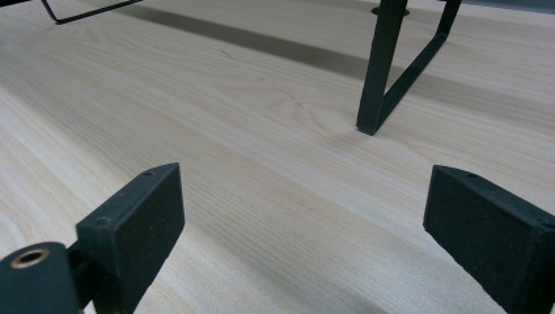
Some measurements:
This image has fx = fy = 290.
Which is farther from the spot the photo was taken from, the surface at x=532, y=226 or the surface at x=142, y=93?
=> surface at x=142, y=93
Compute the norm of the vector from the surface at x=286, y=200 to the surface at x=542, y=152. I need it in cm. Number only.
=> 15.6
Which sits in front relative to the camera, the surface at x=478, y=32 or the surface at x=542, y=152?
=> surface at x=542, y=152
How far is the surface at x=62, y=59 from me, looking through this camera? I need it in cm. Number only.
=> 28.9
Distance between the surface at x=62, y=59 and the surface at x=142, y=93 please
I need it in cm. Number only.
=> 13.2
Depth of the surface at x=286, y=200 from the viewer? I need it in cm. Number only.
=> 14.7
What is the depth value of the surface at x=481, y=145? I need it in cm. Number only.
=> 17.4
